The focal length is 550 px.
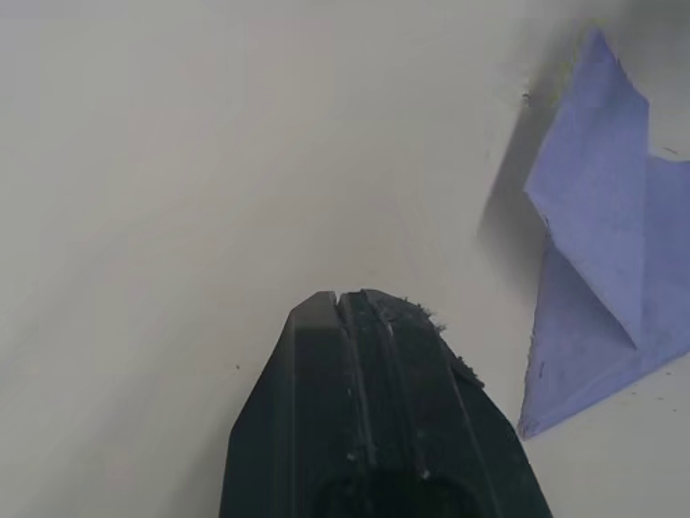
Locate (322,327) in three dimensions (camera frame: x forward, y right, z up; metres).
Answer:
(0.073, -0.003, -0.009)

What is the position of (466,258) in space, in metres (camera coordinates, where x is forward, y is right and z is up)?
(0.193, 0.042, 0.000)

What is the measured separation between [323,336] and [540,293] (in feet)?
0.43

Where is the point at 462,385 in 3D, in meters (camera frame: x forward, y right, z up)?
(0.067, 0.014, -0.015)

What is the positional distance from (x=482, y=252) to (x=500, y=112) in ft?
0.27

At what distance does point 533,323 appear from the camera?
17.9 cm

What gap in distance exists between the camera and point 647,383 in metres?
0.17

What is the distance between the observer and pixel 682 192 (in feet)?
0.72

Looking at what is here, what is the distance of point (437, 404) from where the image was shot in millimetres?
64

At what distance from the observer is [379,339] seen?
7.1 cm

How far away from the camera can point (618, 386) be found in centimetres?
16.8

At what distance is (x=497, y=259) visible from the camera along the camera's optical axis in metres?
0.19

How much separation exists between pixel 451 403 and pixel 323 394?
0.59 inches

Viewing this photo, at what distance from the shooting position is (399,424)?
62mm

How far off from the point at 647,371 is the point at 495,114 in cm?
12.4

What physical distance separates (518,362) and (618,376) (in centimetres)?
3.0

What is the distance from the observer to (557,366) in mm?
170
